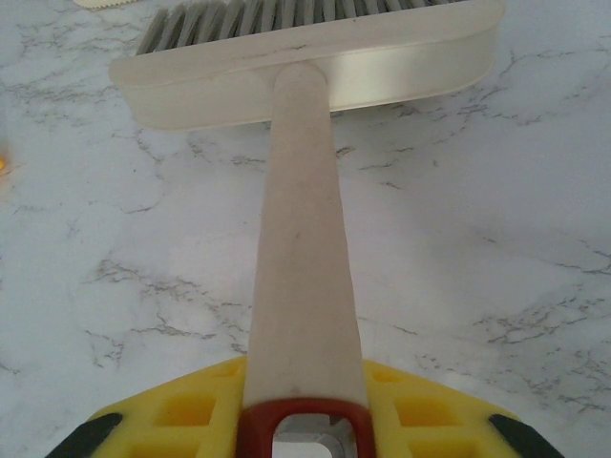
<question>I'd like to know the vertical offset, gripper frame, from my fingers' line to the cream brush handle. Round it.</question>
<answer>Up: 3 cm</answer>
<question>Tell me how much farther the gripper must advance to line up with the cream brush handle. Round it.</question>
<answer>Approximately 1 cm</answer>
